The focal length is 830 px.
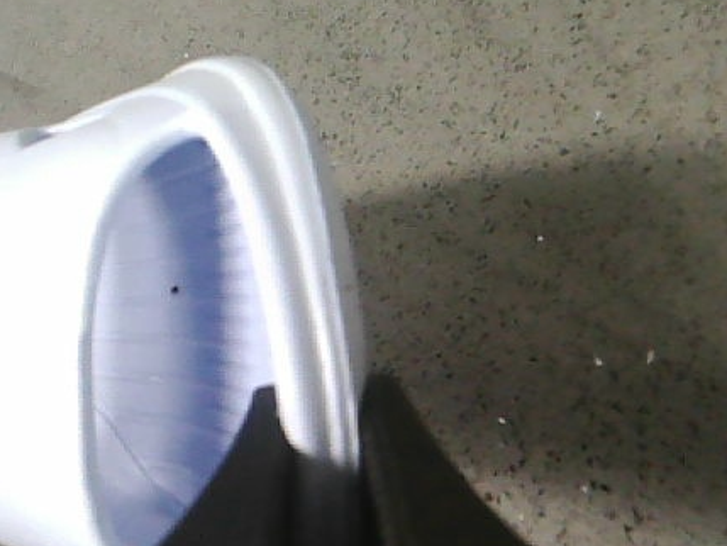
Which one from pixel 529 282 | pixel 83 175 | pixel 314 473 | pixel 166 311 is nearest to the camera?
pixel 314 473

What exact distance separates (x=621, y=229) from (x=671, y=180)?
0.85 inches

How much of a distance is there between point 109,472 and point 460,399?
0.17 metres

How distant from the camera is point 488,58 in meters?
0.33

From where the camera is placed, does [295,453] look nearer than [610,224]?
Yes

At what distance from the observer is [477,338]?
292 mm

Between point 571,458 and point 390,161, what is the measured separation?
146mm

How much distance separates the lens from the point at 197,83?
119 mm

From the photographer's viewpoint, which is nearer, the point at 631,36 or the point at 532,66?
the point at 631,36

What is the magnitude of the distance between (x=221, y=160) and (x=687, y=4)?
0.23 meters

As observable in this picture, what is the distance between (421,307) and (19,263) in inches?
8.04

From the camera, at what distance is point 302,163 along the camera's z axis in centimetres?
10.5

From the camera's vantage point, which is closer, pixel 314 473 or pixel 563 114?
pixel 314 473

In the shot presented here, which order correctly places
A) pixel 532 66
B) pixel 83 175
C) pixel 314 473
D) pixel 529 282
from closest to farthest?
pixel 314 473 < pixel 83 175 < pixel 529 282 < pixel 532 66

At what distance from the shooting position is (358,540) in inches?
3.05

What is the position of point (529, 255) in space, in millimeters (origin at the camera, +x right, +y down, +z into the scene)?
(57, -6, 290)

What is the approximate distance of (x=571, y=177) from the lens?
28.9 cm

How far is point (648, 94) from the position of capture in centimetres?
28.1

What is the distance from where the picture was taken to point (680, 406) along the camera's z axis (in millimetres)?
242

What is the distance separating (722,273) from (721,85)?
0.207 feet

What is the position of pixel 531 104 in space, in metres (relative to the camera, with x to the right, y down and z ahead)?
(0.063, -0.063, 0.311)

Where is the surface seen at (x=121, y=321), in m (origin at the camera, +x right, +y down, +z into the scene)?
(-0.044, 0.009, 0.149)

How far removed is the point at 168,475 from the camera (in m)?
0.14
